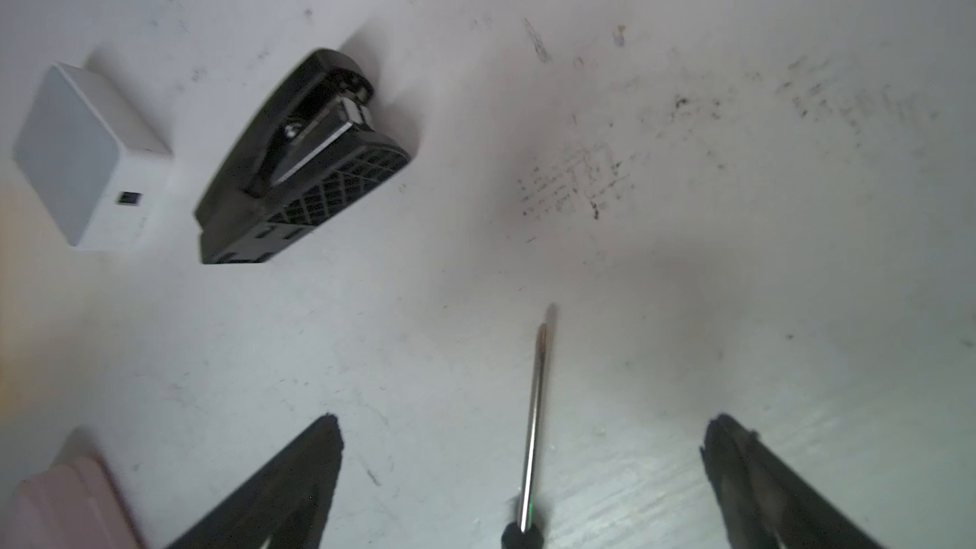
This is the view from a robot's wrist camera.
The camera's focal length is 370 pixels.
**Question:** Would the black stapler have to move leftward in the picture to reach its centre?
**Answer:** no

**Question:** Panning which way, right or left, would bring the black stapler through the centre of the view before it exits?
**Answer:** left

